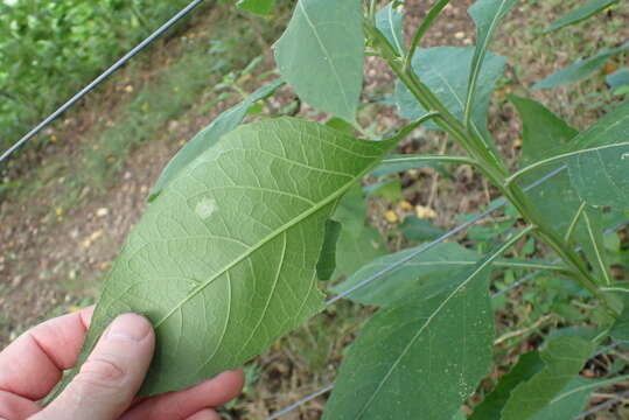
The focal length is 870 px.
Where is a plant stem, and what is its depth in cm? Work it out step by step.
Position in the image: (486, 162)
Opposite edges: (364, 25), (614, 312)
Size in the image = √((614 - 364)² + (312 - 25)²) = 381 px
Real size ≈ 15.0 cm
Distance from the camera = focal length × real size / size in the image = 870 × 15.0 / 381 = 34.3 cm
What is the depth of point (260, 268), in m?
0.293
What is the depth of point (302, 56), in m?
0.262
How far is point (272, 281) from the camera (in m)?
0.296
